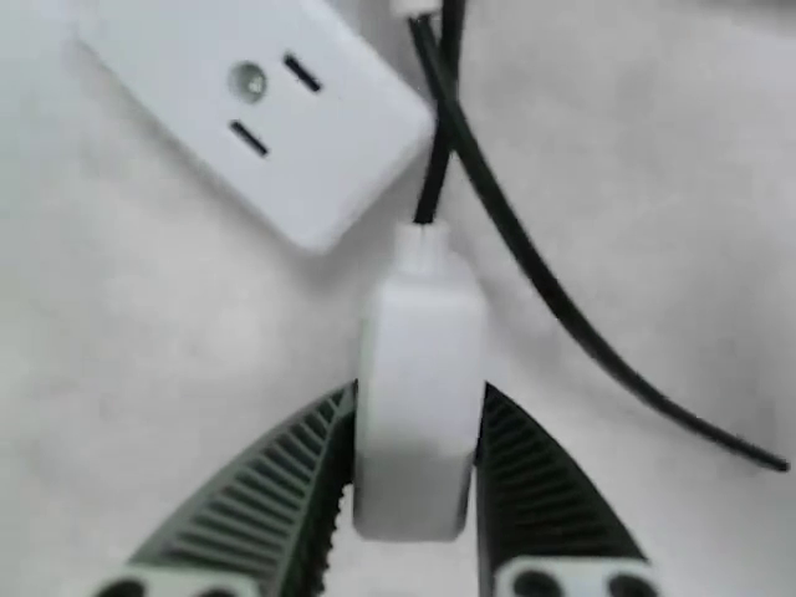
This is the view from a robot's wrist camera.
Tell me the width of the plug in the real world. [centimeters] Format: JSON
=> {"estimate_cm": 2.1}
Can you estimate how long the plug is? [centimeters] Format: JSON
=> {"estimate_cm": 5.6}
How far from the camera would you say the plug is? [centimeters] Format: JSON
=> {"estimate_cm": 9.2}
